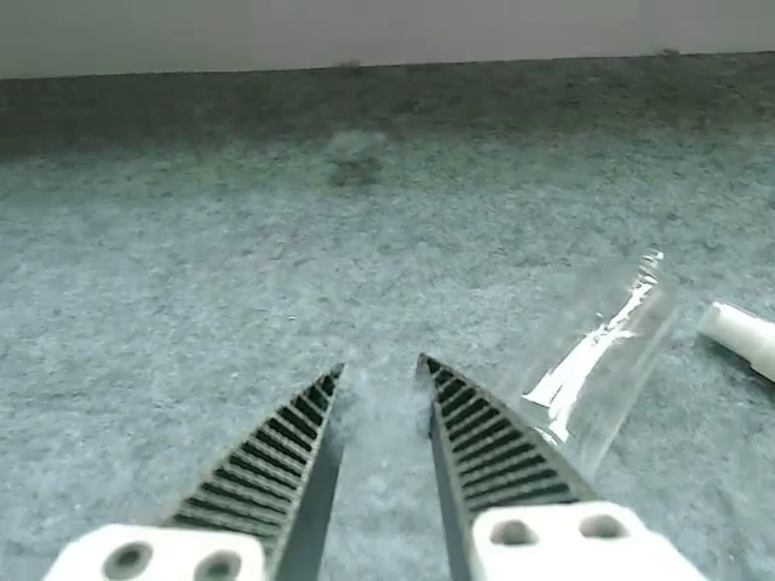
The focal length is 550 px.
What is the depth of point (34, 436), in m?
0.219
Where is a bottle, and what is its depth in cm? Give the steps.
Position in the image: (574, 387)
Edges: (554, 313), (644, 381)
Span in the image = sqrt((644 - 554)^2 + (381 - 313)^2) = 113 px
Physical span ≈ 4.6 cm
Distance from the camera = focal length * physical span / span in the image = 550 * 4.6 / 113 = 22.4 cm
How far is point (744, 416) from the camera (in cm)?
21.4
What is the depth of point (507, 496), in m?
0.090
